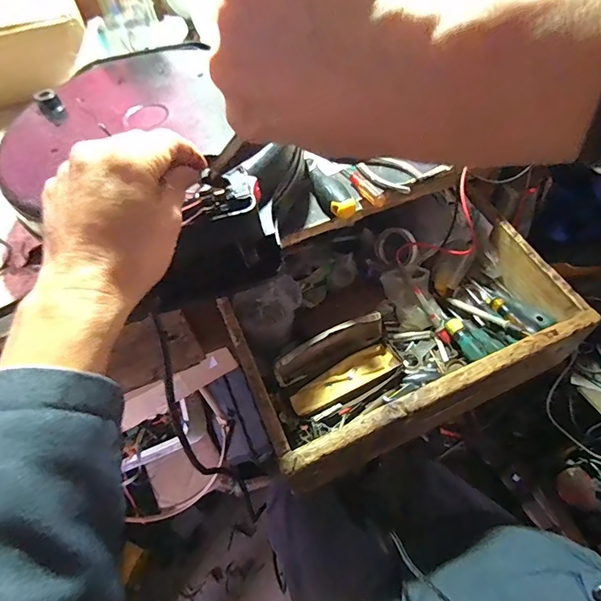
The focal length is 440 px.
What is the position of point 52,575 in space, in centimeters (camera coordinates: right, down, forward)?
(-11.4, 12.6, 20.5)

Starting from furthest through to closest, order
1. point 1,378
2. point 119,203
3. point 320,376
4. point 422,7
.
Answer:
point 320,376 > point 119,203 > point 1,378 > point 422,7

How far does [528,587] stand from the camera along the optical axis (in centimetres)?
41.6

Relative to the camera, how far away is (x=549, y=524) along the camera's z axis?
3.019 feet

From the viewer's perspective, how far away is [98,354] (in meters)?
0.246

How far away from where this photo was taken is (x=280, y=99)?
18.9cm

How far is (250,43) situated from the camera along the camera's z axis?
17.7cm

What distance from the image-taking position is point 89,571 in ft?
0.719

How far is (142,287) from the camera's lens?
27.2cm

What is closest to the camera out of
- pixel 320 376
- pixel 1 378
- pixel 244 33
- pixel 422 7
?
pixel 422 7

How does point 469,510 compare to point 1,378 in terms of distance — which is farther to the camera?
point 469,510

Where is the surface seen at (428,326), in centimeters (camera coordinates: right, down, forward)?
(17.5, 3.5, 59.1)

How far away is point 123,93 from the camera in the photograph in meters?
0.488

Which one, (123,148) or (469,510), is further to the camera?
(469,510)

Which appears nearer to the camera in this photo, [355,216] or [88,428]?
[88,428]

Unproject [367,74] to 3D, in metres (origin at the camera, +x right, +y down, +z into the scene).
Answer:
(0.025, -0.084, 0.162)

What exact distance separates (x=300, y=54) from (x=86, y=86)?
1.447ft

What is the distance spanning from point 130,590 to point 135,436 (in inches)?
14.15

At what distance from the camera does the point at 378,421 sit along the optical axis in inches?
17.16

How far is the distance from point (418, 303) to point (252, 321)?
22.7 cm

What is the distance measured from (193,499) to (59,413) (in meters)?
0.821

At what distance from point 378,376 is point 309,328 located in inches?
4.58

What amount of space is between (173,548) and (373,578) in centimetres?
62.8
